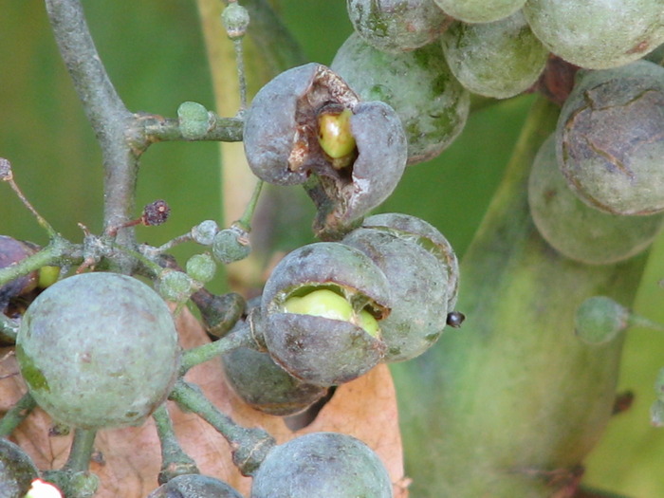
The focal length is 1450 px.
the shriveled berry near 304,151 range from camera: 12 centimeters
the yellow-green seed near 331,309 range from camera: 12 centimeters
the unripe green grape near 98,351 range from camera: 11 centimeters
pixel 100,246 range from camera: 12 centimeters
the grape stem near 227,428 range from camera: 12 centimeters
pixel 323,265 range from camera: 12 centimeters
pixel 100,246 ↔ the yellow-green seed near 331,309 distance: 2 centimeters
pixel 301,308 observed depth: 12 centimeters
